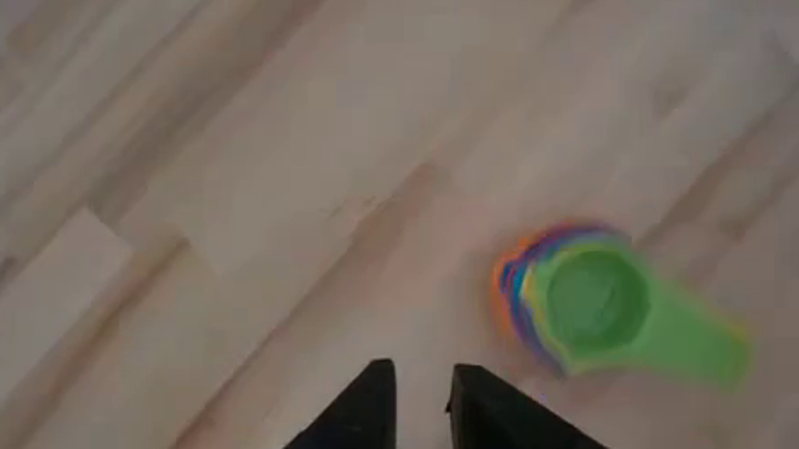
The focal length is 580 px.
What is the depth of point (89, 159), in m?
0.337
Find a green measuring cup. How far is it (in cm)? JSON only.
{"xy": [618, 319], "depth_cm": 31.0}
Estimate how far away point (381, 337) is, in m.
0.358
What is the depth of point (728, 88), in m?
0.365
